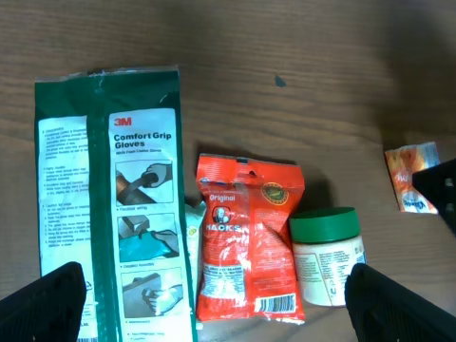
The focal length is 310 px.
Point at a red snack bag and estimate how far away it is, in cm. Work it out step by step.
Location: (252, 189)
Opposite edges: (250, 160), (250, 315)
Apparent size = 315 - 160 = 155 px
Physical size ~ 15.2 cm
Depth = focal length * physical size / apparent size = 310 * 15.2 / 155 = 30.4 cm
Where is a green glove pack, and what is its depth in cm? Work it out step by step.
Location: (112, 226)
Opposite edges: (39, 214), (183, 203)
Apparent size = sqrt((183 - 39)**2 + (214 - 203)**2) = 144 px
Physical size ~ 13.0 cm
Depth = focal length * physical size / apparent size = 310 * 13.0 / 144 = 28.0 cm
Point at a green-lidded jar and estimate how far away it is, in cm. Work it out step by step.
Location: (326, 229)
Opposite edges: (296, 262), (363, 252)
Apparent size = sqrt((363 - 296)**2 + (262 - 252)**2) = 68 px
Physical size ~ 6.3 cm
Depth = focal length * physical size / apparent size = 310 * 6.3 / 68 = 28.7 cm
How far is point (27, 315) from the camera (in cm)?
7.1
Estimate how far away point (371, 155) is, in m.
0.370
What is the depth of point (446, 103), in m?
0.401
